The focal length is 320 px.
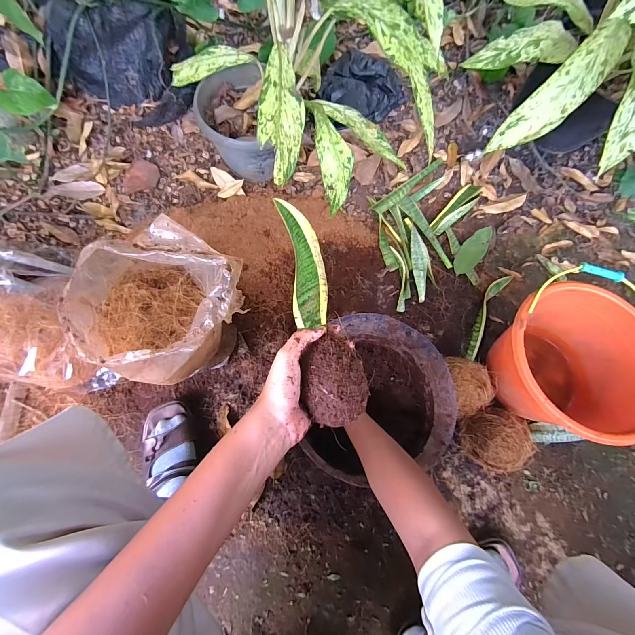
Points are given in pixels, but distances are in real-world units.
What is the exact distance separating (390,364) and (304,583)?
0.423 meters

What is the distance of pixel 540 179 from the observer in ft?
2.915

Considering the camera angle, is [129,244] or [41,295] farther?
[41,295]

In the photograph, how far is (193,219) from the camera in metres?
0.762

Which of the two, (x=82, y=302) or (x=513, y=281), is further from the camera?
(x=513, y=281)

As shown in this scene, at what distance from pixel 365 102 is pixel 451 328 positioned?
618mm

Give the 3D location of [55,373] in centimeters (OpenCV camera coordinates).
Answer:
(-48.9, 10.4, 59.9)

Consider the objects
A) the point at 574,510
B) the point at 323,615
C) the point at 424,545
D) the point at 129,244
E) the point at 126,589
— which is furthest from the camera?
the point at 574,510

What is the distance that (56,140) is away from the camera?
78.9 centimetres

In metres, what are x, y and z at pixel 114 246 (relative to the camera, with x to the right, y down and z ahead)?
(-0.309, -0.109, 0.488)

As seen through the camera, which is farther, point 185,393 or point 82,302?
point 185,393

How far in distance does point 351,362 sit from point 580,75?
70.9cm

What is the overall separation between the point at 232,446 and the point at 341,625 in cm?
52.2

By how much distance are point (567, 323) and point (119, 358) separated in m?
0.849

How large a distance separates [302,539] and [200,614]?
28.2cm

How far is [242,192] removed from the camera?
0.832m

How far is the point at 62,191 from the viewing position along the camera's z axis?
31.36 inches

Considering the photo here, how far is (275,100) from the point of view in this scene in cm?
48.5

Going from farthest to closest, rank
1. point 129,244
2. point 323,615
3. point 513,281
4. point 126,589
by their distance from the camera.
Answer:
point 513,281
point 323,615
point 129,244
point 126,589

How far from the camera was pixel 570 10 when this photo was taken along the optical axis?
2.212ft

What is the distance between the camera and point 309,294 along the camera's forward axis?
41.0cm

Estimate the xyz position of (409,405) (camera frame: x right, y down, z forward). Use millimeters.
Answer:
(163, 156, 570)

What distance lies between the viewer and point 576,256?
0.835 metres
